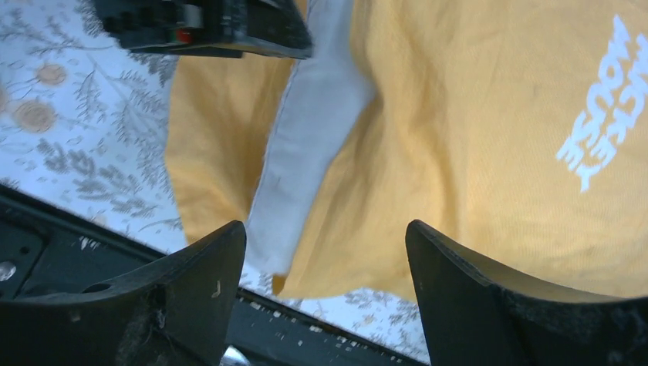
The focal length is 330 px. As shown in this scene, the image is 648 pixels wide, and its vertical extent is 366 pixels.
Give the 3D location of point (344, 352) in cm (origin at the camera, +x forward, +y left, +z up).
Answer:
(37.7, -2.3, -19.4)

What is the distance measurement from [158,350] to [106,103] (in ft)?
0.988

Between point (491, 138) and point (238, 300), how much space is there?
278 mm

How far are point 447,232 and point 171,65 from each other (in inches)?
11.36

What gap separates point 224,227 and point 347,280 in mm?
152

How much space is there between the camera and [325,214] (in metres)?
0.224

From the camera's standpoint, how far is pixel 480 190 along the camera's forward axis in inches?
8.92

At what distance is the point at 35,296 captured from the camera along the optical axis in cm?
28.6

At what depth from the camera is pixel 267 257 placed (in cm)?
24.8

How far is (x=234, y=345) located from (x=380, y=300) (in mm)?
170

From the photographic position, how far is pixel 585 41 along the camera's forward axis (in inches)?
8.93

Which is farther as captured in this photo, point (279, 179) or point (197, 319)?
point (279, 179)

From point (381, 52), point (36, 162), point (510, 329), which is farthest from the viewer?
point (36, 162)

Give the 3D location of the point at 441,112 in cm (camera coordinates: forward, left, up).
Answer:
(20.6, -7.3, 4.3)

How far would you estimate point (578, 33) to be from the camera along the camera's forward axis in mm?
225

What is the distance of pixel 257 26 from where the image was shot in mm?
171

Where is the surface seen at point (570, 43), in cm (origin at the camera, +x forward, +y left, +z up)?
(22.3, -16.7, 9.4)

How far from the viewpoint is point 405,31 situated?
19.4 centimetres

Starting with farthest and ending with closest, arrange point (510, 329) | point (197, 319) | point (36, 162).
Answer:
point (36, 162) → point (197, 319) → point (510, 329)

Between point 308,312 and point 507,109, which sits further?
point 308,312

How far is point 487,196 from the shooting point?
229 millimetres

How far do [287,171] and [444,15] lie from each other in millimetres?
137

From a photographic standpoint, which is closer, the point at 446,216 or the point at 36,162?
the point at 446,216
